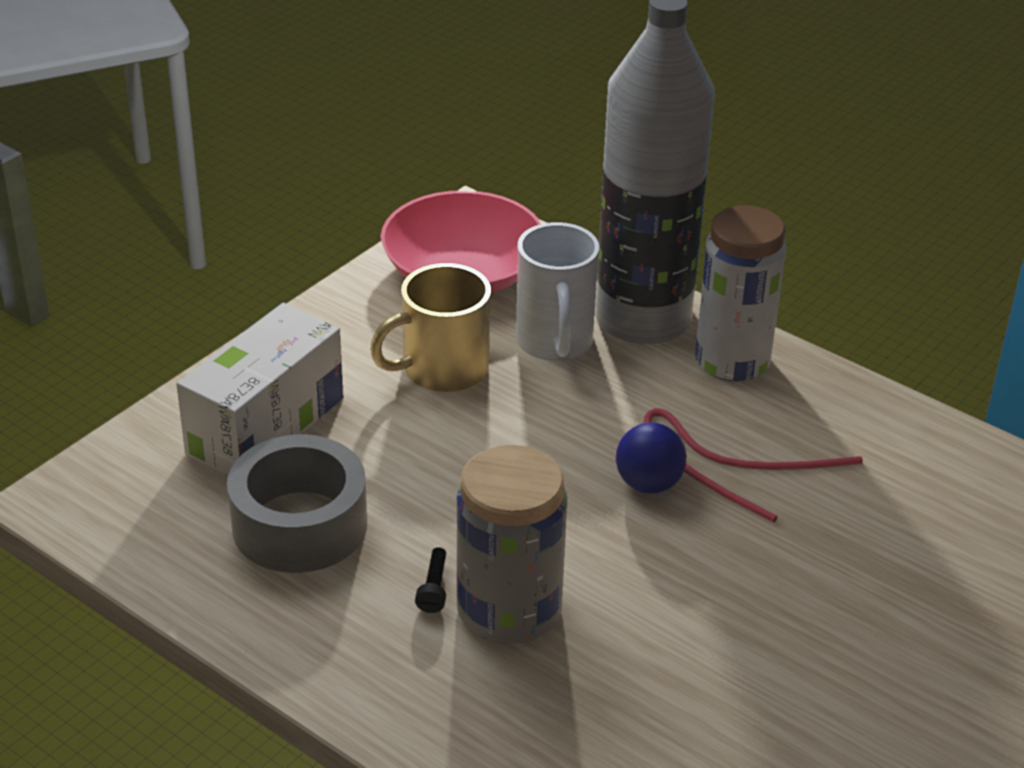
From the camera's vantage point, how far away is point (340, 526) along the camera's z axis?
54.44 inches

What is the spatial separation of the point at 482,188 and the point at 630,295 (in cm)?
194.4

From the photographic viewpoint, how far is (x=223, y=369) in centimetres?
146.3

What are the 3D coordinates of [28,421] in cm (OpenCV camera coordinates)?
(-77.8, 6.0, 295.1)

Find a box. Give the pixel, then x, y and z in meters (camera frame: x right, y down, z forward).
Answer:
(261, 387), at (-0.198, 0.003, 1.446)

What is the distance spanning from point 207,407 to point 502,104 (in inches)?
94.36

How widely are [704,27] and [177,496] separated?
2799 millimetres

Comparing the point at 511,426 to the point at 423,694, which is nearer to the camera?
the point at 423,694

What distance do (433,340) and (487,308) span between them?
0.053 metres

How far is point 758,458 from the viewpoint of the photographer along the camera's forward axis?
150.6 centimetres

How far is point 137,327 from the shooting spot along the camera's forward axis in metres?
3.149

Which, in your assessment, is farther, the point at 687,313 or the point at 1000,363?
the point at 1000,363

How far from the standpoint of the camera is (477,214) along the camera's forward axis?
1734mm

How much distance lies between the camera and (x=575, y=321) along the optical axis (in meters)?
1.579

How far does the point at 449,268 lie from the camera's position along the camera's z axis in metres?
1.571

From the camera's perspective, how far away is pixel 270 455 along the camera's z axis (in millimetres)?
1429

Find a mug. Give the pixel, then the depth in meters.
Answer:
[441, 337], 1.529 meters

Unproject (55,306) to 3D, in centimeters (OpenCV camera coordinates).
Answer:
(-79.5, -13.5, 319.1)

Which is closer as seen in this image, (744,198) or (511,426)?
(511,426)
